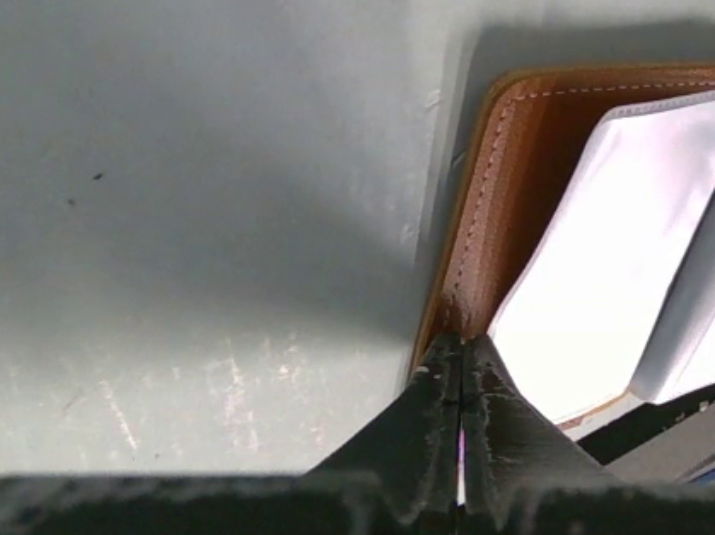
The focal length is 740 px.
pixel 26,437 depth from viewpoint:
11.6 cm
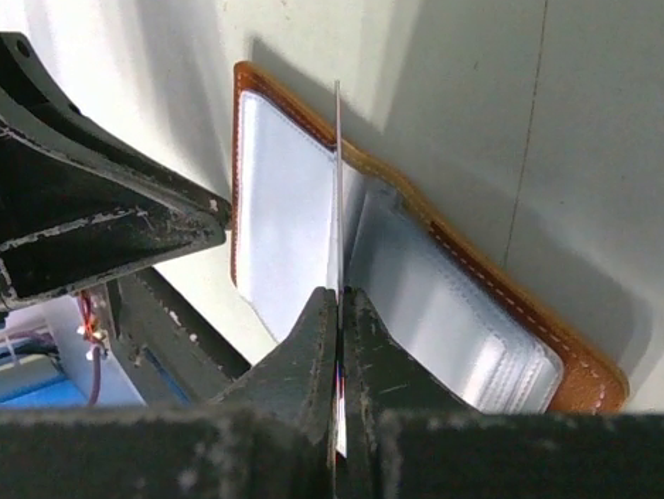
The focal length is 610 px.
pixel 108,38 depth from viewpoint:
33.2 cm
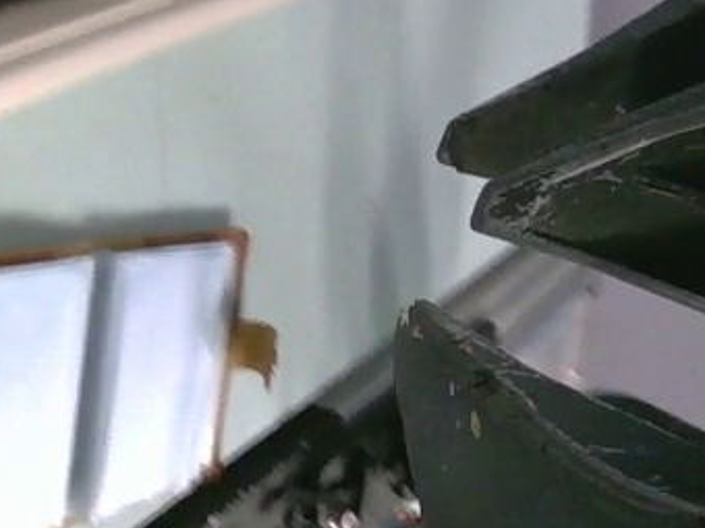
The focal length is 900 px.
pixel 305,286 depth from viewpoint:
40.7 cm
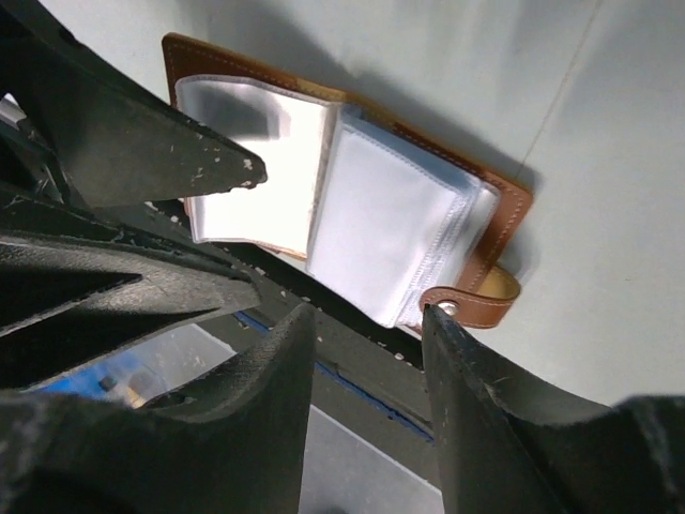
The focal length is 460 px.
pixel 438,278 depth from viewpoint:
19.3 cm
